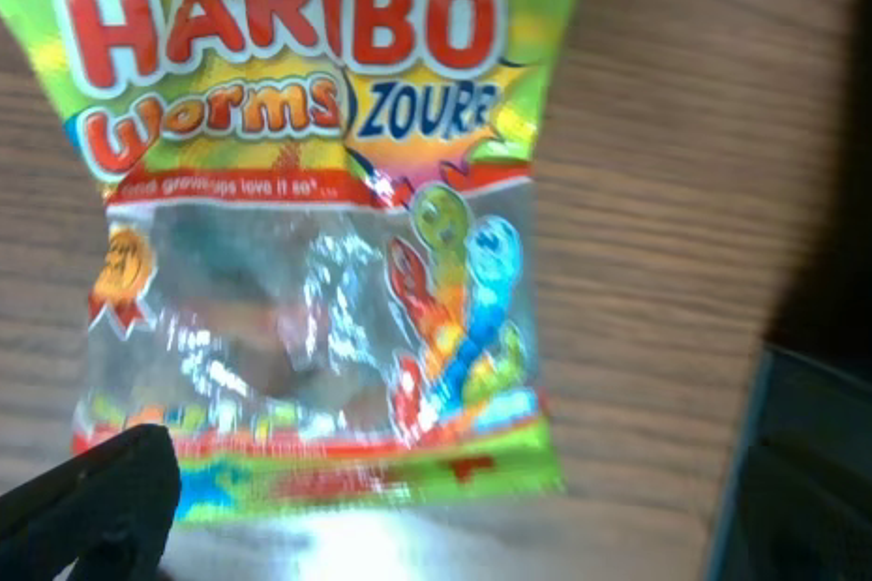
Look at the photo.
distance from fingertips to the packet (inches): 4.6
